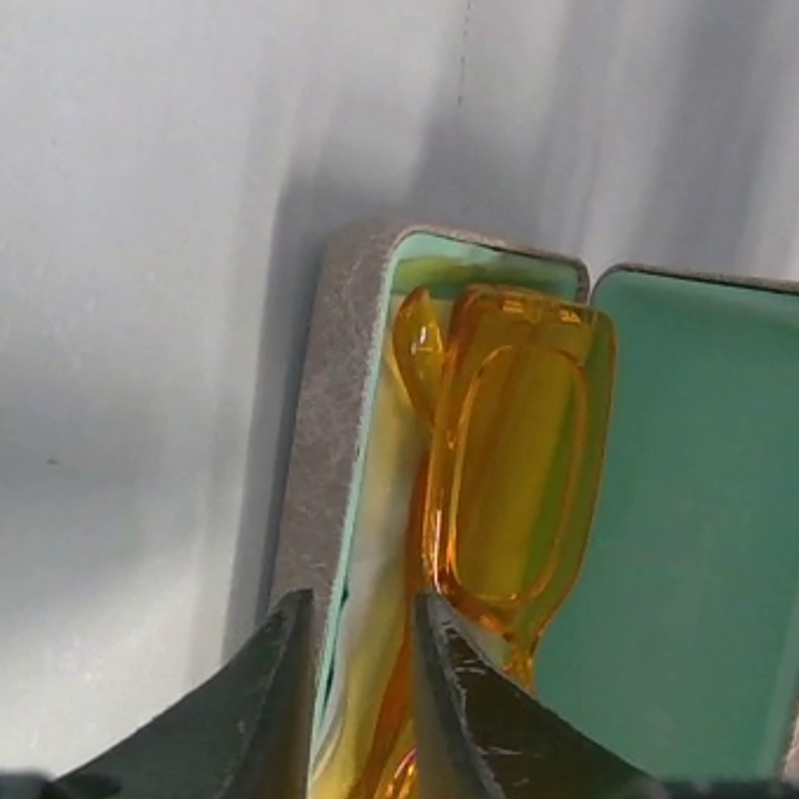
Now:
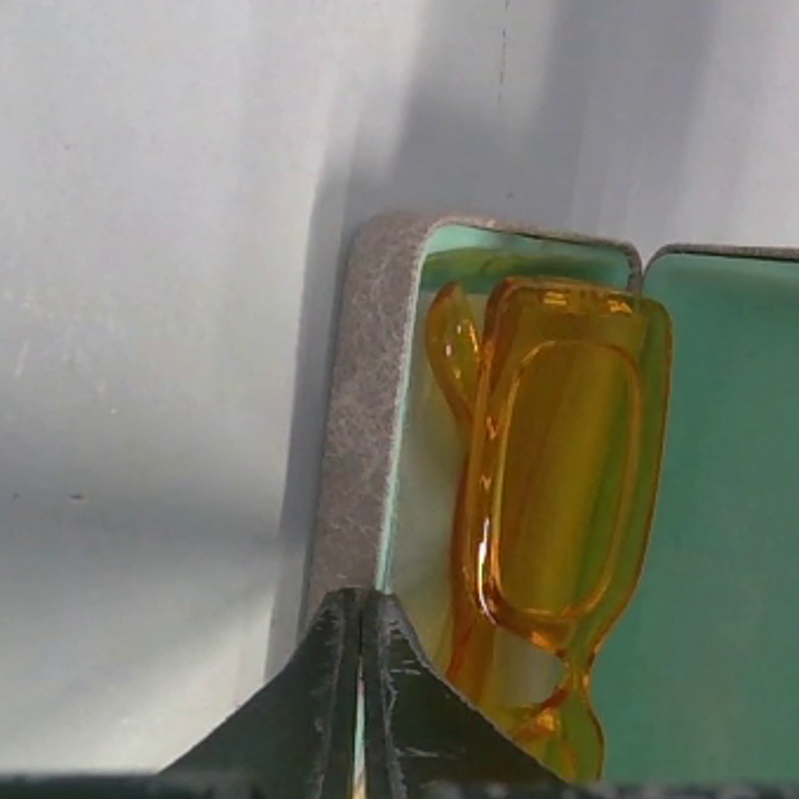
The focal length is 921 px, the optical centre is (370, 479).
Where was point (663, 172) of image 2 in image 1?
[618, 194]
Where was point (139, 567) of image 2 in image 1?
[107, 531]
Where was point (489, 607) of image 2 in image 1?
[444, 591]
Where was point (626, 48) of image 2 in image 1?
[582, 77]
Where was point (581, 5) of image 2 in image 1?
[539, 37]
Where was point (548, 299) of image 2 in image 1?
[507, 307]
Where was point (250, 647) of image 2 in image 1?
[207, 615]
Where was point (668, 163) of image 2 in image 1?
[622, 186]
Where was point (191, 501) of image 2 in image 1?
[157, 473]
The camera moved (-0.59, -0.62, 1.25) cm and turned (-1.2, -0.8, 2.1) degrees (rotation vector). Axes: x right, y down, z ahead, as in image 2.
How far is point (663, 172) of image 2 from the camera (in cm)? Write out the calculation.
Match in image 1: (618, 194)
Lens distortion: small
With the camera's turn undone = (618, 194) rotated by (1.2, 0.8, -2.1) degrees = (622, 162)
Disparity in x = 622 - 663 = -41 px
Pixels from centre = 622 - 370 = 252 px
Depth = (focal length × move right - pixels from centre × move ahead) / disparity = (921 × (-0.59) - 252 × 1.25) / (-41) = (-543.39 - 315) / (-41) = -858.39 / (-41) = 20.9 cm
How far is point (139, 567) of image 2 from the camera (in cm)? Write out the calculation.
Match in image 1: (107, 531)
Lens distortion: small
With the camera's turn undone = (107, 531) rotated by (1.2, 0.8, -2.1) degrees = (123, 521)
Disparity in y = 521 - 567 = -46 px
Pixels from centre = 521 - 479 = 42 px
Depth = (focal length × move down - pixels from centre × move ahead) / disparity = (921 × (-0.62) - 42 × 1.25) / (-46) = (-571.02 - 52.5) / (-46) = -623.52 / (-46) = 13.6 cm
